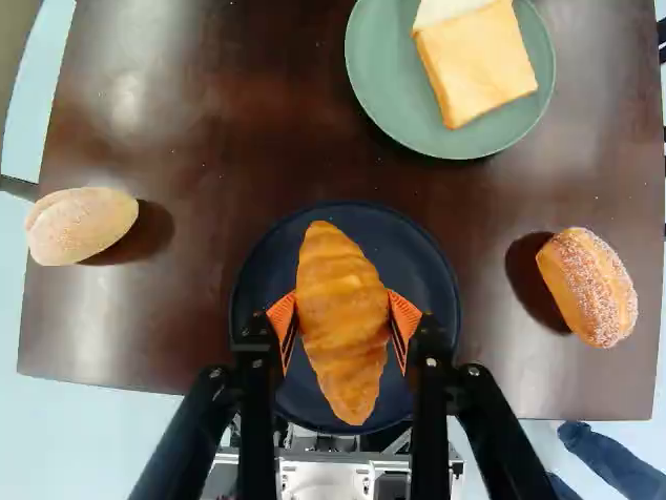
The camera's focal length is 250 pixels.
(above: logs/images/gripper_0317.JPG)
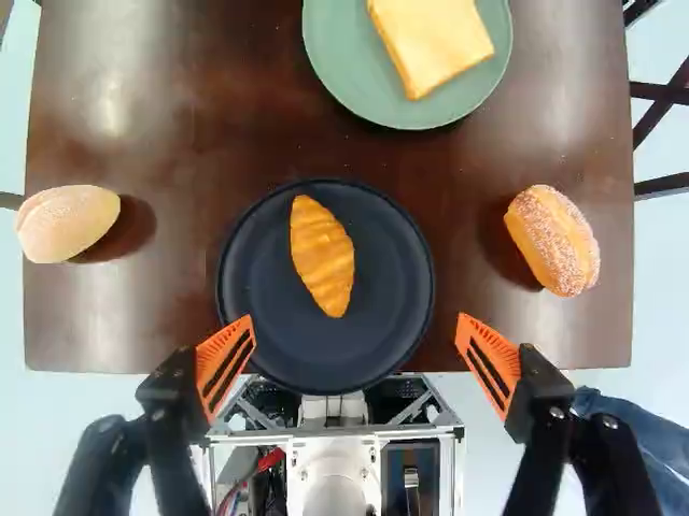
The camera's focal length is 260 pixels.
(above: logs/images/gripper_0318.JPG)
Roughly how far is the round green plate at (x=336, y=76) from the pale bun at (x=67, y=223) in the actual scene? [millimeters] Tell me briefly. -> 340 mm
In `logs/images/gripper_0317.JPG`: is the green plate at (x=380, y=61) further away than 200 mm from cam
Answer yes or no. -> yes
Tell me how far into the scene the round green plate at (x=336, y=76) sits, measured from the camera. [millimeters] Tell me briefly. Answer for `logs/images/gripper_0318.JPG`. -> It's roughly 311 mm from the lens.
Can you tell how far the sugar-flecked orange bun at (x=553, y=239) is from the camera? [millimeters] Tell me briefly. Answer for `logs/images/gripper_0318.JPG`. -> Roughly 278 mm.
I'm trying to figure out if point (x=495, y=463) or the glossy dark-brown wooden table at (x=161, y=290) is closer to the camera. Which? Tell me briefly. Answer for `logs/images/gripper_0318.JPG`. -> The glossy dark-brown wooden table at (x=161, y=290), it seems.
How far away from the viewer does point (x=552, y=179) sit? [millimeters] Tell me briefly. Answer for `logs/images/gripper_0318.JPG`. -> Point (x=552, y=179) sits about 335 mm away.
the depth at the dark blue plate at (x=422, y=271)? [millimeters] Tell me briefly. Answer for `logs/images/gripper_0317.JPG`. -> About 291 mm from the camera.
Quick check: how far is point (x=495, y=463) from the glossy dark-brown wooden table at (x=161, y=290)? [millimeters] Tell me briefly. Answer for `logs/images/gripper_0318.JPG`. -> 1401 mm or so.
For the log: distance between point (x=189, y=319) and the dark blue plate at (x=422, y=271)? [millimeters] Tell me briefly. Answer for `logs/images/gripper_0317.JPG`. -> I'd say 278 mm.
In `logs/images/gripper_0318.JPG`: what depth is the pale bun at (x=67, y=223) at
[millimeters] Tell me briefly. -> Close to 263 mm.
